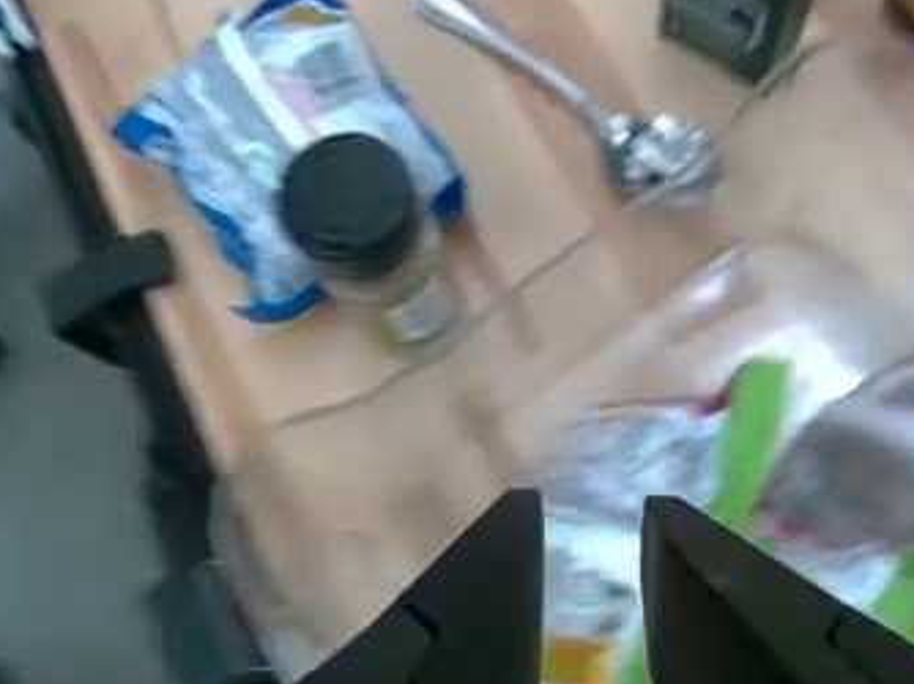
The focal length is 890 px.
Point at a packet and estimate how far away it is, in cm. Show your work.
Position in the image: (277, 86)
Endpoints: (201, 212), (389, 80)
Size in the image = sqrt((389 - 201)**2 + (212 - 80)**2) = 230 px
Real size ~ 9.5 cm
Depth = focal length * real size / size in the image = 890 * 9.5 / 230 = 36.8 cm
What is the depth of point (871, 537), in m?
0.232
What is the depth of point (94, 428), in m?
1.256
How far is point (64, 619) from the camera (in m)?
1.189
